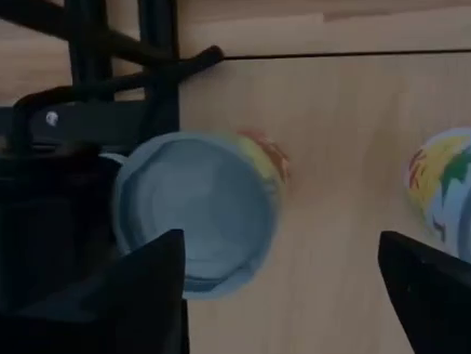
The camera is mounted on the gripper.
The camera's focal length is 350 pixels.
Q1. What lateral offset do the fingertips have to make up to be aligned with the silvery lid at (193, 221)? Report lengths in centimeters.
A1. Left by 3.5 cm.

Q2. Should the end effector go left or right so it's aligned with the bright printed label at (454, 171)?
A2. Right.

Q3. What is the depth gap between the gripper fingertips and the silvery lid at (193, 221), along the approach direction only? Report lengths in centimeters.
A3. 2.7 cm.

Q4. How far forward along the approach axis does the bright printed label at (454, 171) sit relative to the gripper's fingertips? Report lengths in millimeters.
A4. 29 mm.

